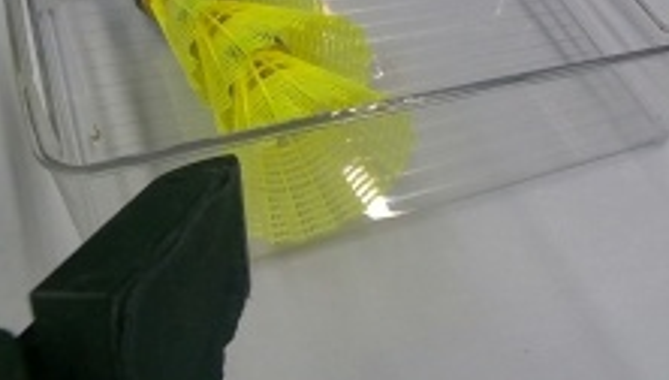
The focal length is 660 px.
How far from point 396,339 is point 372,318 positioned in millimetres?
11

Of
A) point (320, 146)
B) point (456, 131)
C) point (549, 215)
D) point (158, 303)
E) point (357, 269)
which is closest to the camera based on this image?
point (158, 303)

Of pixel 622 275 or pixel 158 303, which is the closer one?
pixel 158 303

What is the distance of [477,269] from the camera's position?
0.247 metres

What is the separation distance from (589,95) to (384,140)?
8.1 centimetres

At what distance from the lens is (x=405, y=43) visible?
0.310 m

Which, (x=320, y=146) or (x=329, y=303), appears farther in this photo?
(x=329, y=303)

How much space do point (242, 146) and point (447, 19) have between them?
18.3cm

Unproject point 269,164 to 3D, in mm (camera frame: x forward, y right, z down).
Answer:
(194, -18, -8)

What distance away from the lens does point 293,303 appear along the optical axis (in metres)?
0.234

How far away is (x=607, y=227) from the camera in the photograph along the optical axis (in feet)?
0.866

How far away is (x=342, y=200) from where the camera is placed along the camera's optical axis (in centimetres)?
23.2

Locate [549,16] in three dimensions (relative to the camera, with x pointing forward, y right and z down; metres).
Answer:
(0.335, 0.116, -0.093)

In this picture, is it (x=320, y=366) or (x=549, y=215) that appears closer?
(x=320, y=366)

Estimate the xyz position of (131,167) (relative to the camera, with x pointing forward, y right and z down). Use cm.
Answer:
(16.6, -4.8, -0.6)

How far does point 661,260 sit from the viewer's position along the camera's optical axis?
25.8 centimetres

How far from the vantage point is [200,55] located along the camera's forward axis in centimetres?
23.4

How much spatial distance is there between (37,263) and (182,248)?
178 millimetres

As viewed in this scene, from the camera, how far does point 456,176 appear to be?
0.253 m

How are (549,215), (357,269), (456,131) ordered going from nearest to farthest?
1. (456,131)
2. (357,269)
3. (549,215)

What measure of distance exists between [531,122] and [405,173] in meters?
0.050

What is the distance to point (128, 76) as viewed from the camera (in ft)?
0.911

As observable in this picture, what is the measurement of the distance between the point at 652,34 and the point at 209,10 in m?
0.242
